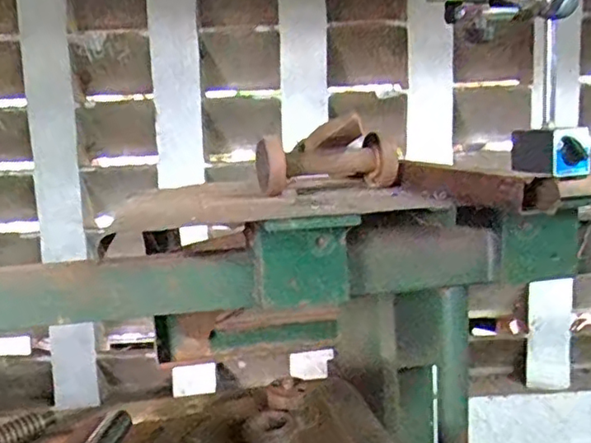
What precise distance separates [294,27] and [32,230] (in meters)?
0.807

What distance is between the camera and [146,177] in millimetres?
1521

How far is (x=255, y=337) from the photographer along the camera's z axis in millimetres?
1135

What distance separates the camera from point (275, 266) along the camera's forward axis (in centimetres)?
53.2

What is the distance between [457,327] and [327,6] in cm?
97.3

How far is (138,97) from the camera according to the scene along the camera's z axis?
1.457 m

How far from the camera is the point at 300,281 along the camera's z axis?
53.7 centimetres

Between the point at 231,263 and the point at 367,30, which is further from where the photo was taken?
the point at 367,30

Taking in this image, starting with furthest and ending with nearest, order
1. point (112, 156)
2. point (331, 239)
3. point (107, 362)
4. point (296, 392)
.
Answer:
point (107, 362), point (112, 156), point (296, 392), point (331, 239)

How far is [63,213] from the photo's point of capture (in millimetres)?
1519

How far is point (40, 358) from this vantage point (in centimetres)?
156.8

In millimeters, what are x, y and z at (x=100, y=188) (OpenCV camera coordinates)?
(-487, -84, 1533)

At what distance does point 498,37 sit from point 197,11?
67.5 centimetres

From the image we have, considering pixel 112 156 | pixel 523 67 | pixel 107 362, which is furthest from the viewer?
pixel 107 362

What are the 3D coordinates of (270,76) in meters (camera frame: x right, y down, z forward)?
(-0.059, -0.342, 1.453)

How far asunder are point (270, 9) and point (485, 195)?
964 millimetres

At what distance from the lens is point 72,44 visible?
1.439m

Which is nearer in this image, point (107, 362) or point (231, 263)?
point (231, 263)

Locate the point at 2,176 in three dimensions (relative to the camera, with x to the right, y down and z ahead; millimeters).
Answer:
(-730, -112, 1521)

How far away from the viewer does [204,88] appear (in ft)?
4.913

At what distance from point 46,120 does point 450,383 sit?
1.183m

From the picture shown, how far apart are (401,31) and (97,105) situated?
736 millimetres
